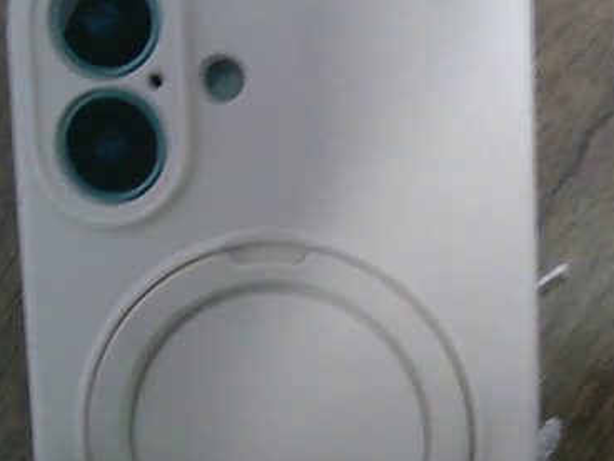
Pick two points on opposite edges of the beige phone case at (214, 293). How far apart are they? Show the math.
Physical size ≈ 7.5 cm
Edge pixels: (25, 305), (537, 275)
Size in the image = √((537 - 25)² + (305 - 275)²) = 513 px
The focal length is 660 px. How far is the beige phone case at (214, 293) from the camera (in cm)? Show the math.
Depth = focal length · physical size / size in the image = 660 · 7.5 / 513 = 9.6 cm
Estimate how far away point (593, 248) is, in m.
0.101
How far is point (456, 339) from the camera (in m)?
0.093
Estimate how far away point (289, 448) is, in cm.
9.5
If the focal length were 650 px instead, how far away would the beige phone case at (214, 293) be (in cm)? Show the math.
Depth = focal length · physical size / size in the image = 650 · 7.5 / 513 = 9.5 cm
